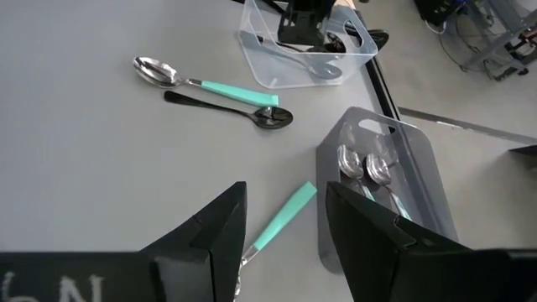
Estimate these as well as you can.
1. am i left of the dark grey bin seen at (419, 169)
yes
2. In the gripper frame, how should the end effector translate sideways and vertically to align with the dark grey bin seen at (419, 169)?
20 centimeters right; 10 centimeters down
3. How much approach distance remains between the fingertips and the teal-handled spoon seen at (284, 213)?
around 17 centimeters
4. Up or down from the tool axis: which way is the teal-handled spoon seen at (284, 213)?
down
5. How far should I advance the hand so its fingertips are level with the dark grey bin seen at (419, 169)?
around 25 centimeters
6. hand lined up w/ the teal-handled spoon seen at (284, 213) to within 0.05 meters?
no
